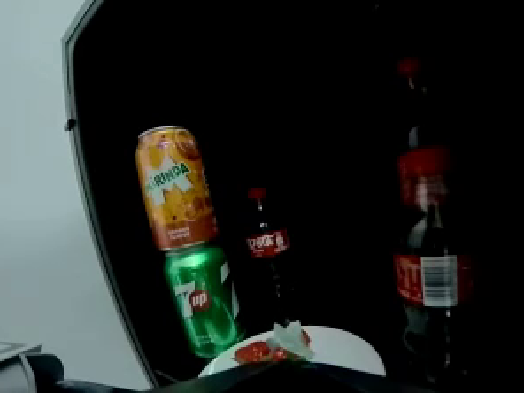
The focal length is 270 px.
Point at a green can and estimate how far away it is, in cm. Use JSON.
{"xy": [197, 273], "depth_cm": 23.7}
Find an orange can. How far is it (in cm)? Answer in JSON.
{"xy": [170, 167], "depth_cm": 21.7}
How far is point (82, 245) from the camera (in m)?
0.47
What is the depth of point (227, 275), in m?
0.26
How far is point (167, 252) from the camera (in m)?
0.24
